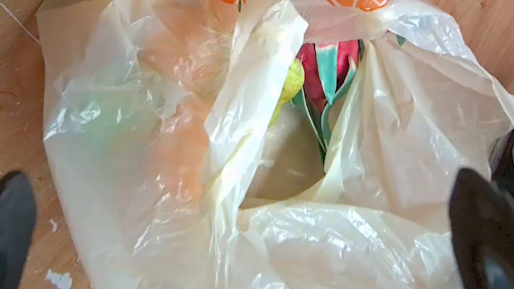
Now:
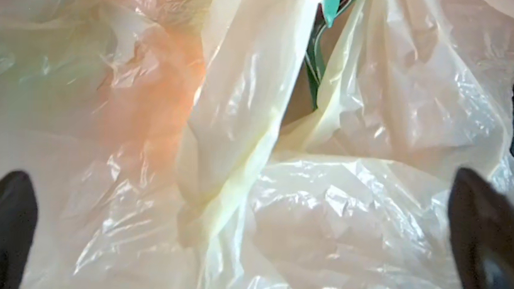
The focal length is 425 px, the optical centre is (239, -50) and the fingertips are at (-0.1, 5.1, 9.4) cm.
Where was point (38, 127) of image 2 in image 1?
[112, 156]
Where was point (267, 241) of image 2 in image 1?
[277, 265]
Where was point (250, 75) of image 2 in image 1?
[239, 100]
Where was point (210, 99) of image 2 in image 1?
[215, 119]
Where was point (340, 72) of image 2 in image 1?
[340, 141]
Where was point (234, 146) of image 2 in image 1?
[228, 145]
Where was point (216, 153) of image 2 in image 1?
[218, 151]
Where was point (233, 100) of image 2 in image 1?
[228, 116]
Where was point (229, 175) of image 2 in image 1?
[226, 162]
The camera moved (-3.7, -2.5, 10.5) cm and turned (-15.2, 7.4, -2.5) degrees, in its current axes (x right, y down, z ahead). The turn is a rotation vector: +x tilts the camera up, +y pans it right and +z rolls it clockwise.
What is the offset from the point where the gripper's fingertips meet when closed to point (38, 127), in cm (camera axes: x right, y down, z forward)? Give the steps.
In image 1: (112, 156)
Lens distortion: small, but non-square pixels can throw off triangulation
Estimated depth ≈ 17.8 cm
Right of the camera ≈ -8.5 cm
Down from the camera ≈ 7.0 cm
Offset = (right, down, depth) - fingertips = (-8.5, 7.0, 17.8) - (-0.1, 5.1, 9.4) = (-8.4, 1.9, 8.4) cm
Is that point where the fingertips would close? no
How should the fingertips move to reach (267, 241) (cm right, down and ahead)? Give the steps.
In image 1: (277, 265)
Lens distortion: small
Corrected for the turn = (277, 265) rotated by (15.2, -7.4, 2.5) degrees = (211, 116)
Parallax in y = 116 - 241 = -125 px
Pixels from centre = 116 - (-50) = 166 px
Depth = (focal length · move down - pixels from centre · move ahead) / parallax = (425 · (-2.5) - 166 · 10.5) / (-125) = (-1062.5 - 1743) / (-125) = -2805.5 / (-125) = 22.4 cm
Right of the camera ≈ 1.5 cm
Down from the camera ≈ 14.4 cm
Offset = (right, down, depth) - fingertips = (1.5, 14.4, 22.4) - (-0.1, 5.1, 9.4) = (1.6, 9.3, 13.0) cm
Is that point where the fingertips would close? no
